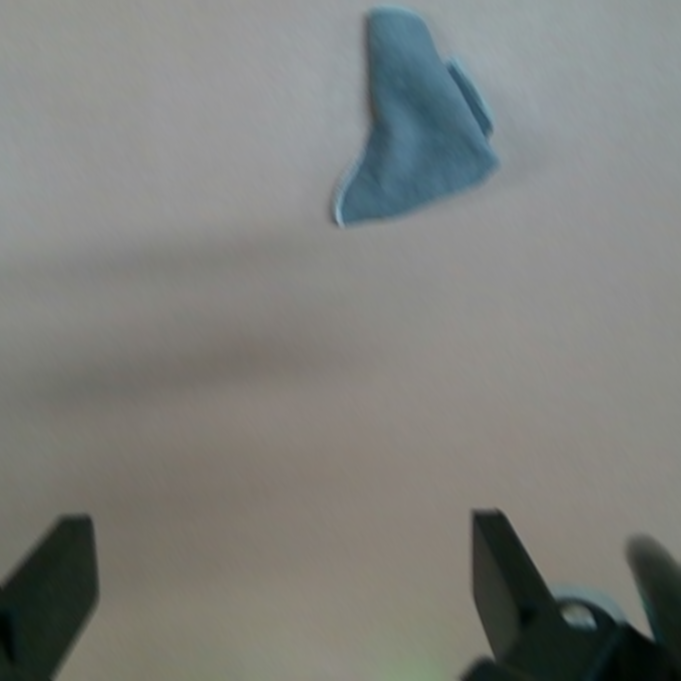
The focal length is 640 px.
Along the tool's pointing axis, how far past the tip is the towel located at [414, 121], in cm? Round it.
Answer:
37
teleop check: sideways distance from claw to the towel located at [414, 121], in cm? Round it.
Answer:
right by 8
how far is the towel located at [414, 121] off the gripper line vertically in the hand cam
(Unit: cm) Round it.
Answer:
up by 15
